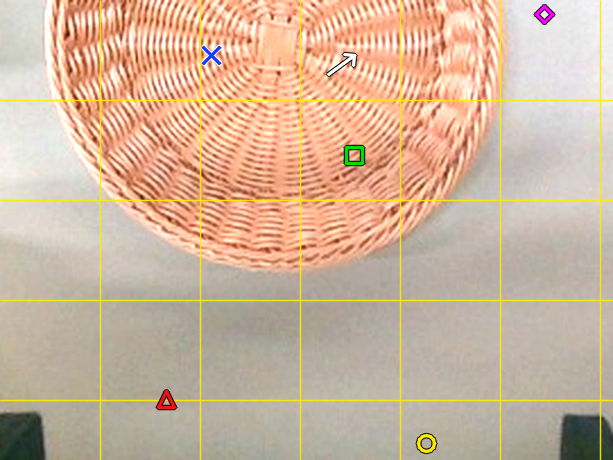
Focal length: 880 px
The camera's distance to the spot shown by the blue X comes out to 60.4 centimetres.
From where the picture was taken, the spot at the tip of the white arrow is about 58.7 centimetres away.
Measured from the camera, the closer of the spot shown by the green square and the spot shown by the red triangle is the spot shown by the green square.
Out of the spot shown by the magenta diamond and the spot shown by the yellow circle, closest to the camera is the spot shown by the magenta diamond.
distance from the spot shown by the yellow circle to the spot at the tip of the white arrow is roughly 30.6 centimetres
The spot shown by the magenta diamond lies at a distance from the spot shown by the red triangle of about 40.6 centimetres.
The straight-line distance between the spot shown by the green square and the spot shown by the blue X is 12.0 centimetres.
